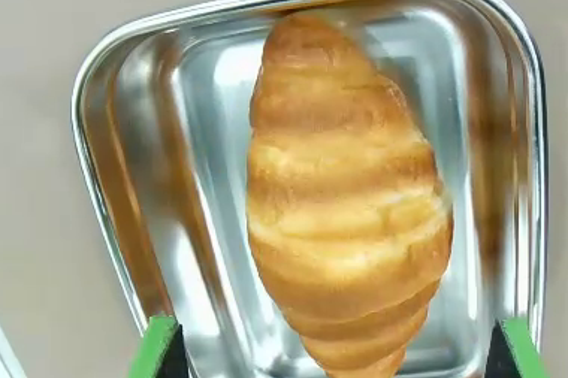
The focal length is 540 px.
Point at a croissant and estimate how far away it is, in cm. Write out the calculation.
Position in the image: (347, 212)
Endpoints: (247, 206), (449, 206)
Size in the image = 449 - 247 = 202 px
Real size: about 6.3 cm
Distance = focal length * real size / size in the image = 540 * 6.3 / 202 = 16.8 cm
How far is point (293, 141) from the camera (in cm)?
15.6
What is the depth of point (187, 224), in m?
0.20
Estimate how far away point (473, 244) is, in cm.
19.9
